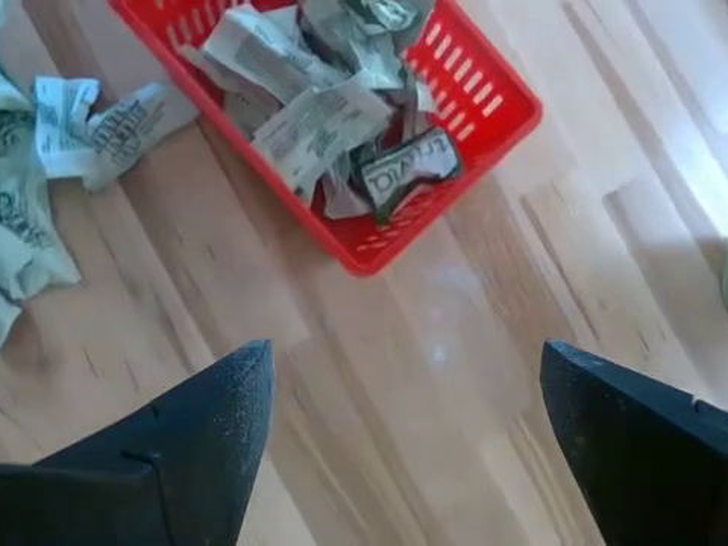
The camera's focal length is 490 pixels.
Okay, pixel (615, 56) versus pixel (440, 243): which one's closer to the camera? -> That would be pixel (440, 243).
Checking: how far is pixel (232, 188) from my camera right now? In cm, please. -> It's about 23.8 centimeters away.
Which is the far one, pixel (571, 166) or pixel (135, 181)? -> Probably pixel (571, 166).
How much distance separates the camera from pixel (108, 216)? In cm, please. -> 22.4 centimeters.
